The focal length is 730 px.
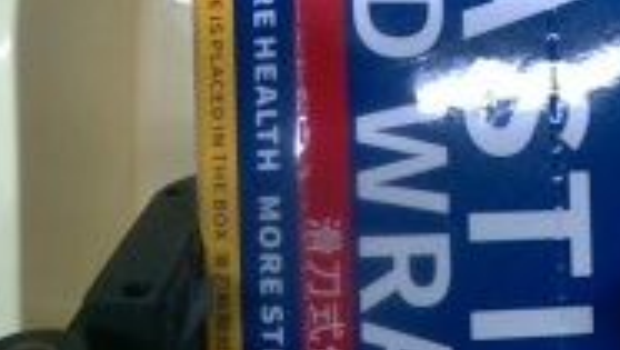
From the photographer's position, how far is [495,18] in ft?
0.27

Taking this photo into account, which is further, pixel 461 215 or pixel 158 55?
pixel 158 55

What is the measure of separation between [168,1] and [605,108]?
284mm

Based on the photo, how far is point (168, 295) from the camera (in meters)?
0.07

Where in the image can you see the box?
[451,181]

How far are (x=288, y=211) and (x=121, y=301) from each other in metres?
0.02

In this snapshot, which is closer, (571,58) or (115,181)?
(571,58)

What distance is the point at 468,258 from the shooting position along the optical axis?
0.08m

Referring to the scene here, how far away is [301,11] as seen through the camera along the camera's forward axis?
0.08 meters

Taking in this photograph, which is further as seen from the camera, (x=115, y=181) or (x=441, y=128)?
(x=115, y=181)

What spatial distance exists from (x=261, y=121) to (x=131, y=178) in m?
0.26

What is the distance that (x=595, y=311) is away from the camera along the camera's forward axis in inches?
3.23

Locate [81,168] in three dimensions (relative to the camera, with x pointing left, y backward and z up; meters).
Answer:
(0.079, -0.255, 0.002)

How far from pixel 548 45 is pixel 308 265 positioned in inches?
1.47

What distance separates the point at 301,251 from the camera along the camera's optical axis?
8.2 cm

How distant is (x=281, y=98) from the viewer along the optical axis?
0.270 ft

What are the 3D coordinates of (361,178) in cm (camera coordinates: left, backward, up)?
(-0.6, -8.2, 0.0)

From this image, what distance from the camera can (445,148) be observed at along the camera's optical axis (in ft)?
0.27

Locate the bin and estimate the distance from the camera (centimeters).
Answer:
(8, 65), 19.4 centimeters
